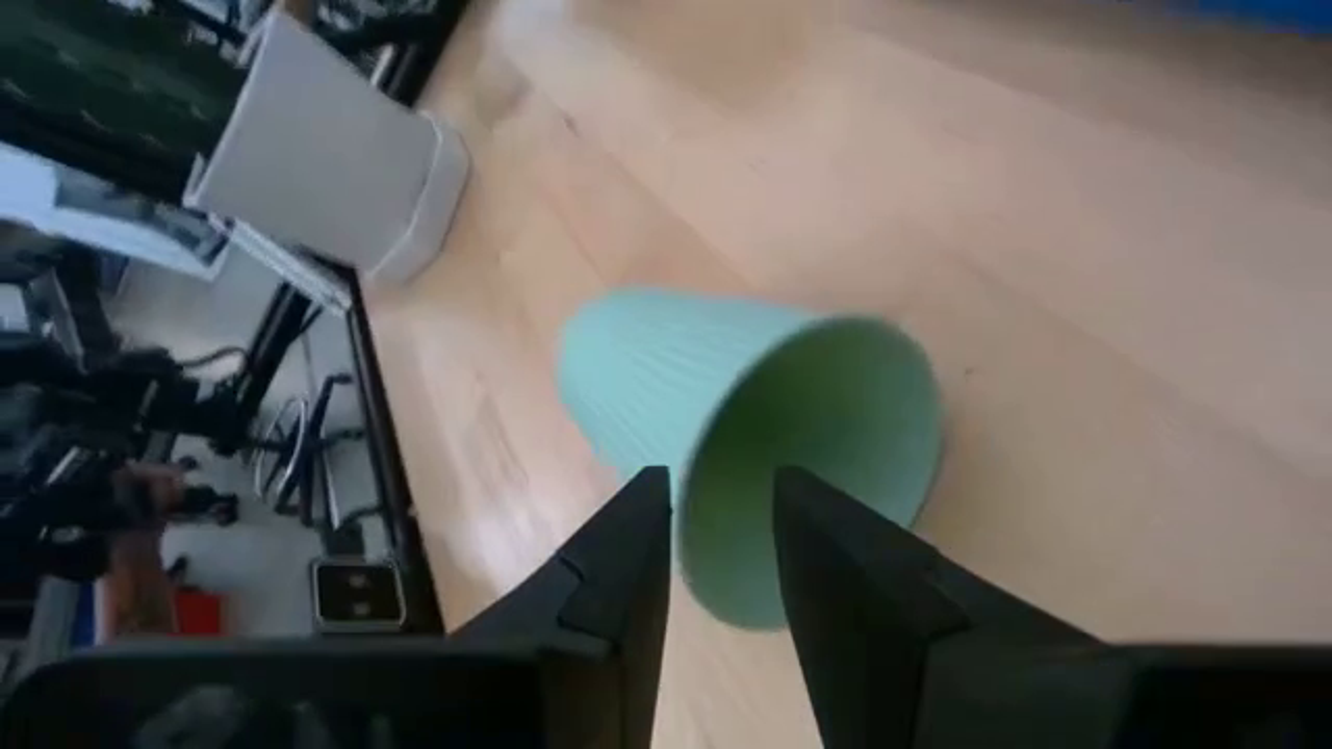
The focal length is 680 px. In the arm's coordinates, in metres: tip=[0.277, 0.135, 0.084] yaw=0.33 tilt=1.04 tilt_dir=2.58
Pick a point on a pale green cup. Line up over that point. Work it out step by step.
Pale green cup: at (835, 377)
Spot straight below the gripper: (980, 540)
Offset right in the picture ≈ -0.012 m
Offset up in the picture ≈ 0.037 m
Picture right, in the arm's axes = (cos(yaw), sin(yaw)) = (cos(0.33), sin(0.33)) = (0.946, 0.324)
Picture up, in the arm's axes = (-sin(yaw), cos(yaw)) = (-0.324, 0.946)
Move = offset right × picture right + offset up × picture up = -0.012 × (0.946, 0.324) + 0.037 × (-0.324, 0.946) = (-0.023, 0.031) m
New position = tip + move = (0.277, 0.135) + (-0.023, 0.031) = (0.254, 0.166) m
Distance to move = √((-0.023)² + 0.031²) = 0.039 m
Lined up before the move (within 0.02 m)? 0.039 ≥ 0.02, so no
